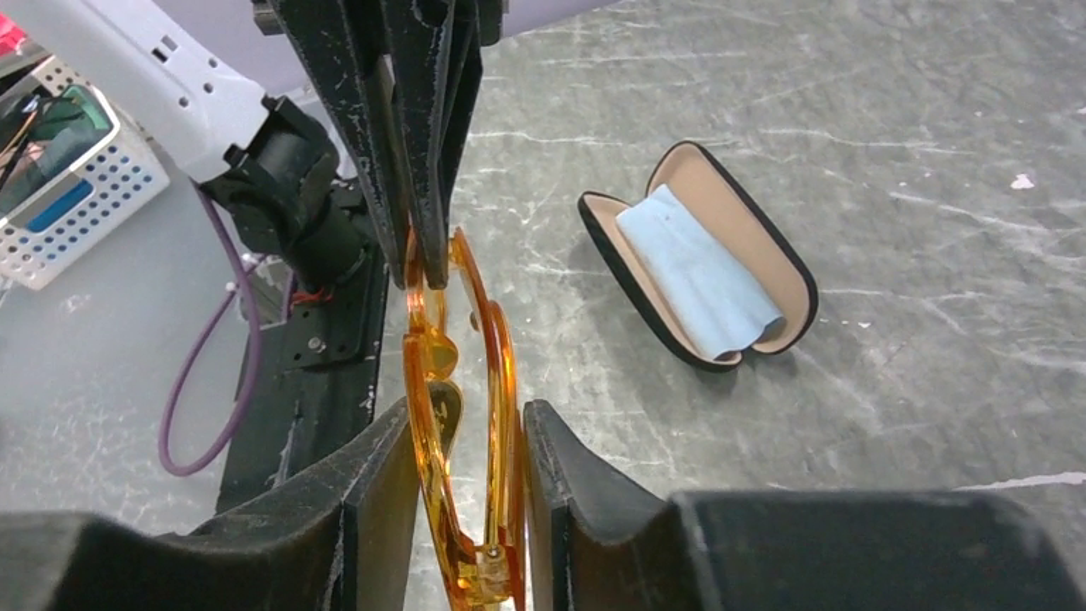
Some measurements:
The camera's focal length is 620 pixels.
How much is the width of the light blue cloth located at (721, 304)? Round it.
approx. 5 centimeters
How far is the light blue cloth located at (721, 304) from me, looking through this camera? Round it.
approx. 38 centimeters
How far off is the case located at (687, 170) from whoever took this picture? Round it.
approx. 42 centimeters
